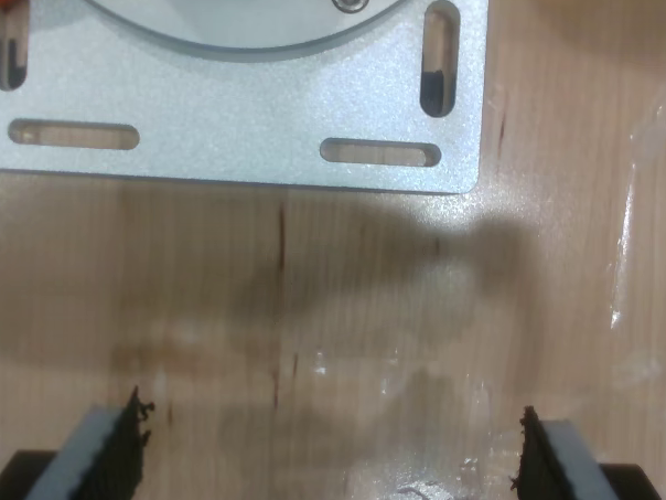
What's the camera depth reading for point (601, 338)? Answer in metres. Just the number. 0.191
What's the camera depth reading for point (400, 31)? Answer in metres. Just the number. 0.176
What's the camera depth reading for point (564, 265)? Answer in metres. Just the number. 0.189
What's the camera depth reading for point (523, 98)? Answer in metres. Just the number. 0.186
